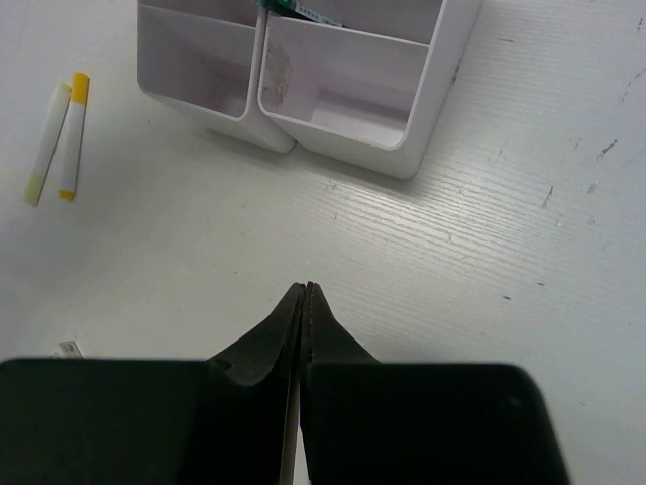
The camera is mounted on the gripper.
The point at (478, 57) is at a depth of 11 in.
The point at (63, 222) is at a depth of 15 in.
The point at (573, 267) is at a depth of 9 in.
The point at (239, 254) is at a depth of 12 in.
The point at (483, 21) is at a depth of 11 in.
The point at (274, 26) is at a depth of 9 in.
